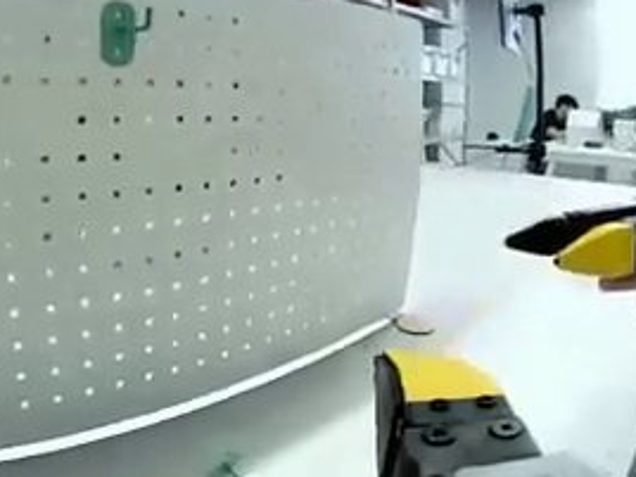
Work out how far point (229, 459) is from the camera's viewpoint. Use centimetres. 36
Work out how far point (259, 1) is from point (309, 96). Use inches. 4
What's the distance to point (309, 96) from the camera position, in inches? 17
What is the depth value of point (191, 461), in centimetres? 36
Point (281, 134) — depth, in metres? 0.42
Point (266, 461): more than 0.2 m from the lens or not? yes
